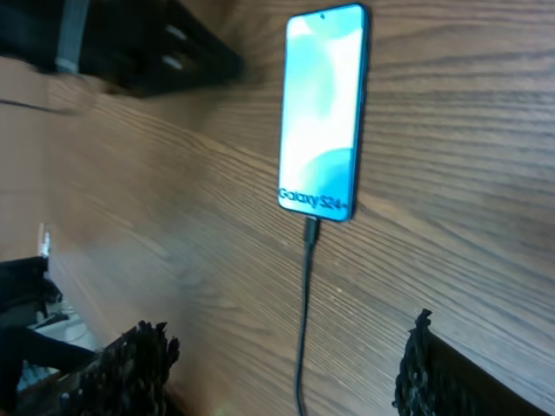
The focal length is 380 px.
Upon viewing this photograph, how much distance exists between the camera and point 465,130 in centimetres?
22.7

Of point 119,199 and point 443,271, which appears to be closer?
point 443,271

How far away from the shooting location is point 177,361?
1.634 feet

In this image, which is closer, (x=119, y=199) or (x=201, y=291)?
(x=201, y=291)

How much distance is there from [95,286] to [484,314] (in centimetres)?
62.4

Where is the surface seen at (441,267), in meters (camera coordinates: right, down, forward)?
(0.108, 0.039, 0.247)

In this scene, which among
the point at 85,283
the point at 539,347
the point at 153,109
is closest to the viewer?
the point at 539,347

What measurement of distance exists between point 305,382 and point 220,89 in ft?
0.958

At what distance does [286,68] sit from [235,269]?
20.4cm

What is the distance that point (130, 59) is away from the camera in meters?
0.259

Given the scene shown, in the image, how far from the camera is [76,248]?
70.8 centimetres

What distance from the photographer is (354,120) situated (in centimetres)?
26.9

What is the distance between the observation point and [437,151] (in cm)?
24.0

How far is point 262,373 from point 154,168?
277 millimetres

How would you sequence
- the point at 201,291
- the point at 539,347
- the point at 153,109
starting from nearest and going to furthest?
the point at 539,347 < the point at 201,291 < the point at 153,109

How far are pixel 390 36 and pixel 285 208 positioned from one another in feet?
0.504

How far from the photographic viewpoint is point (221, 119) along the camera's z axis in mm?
385

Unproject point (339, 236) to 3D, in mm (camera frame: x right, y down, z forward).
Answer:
(49, 23, 300)

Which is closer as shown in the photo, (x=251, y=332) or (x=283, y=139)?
(x=283, y=139)

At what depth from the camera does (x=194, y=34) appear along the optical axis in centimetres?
28.4

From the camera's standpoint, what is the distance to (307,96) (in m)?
0.294

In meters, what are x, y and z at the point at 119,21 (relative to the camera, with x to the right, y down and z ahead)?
(-0.104, -0.124, 0.252)
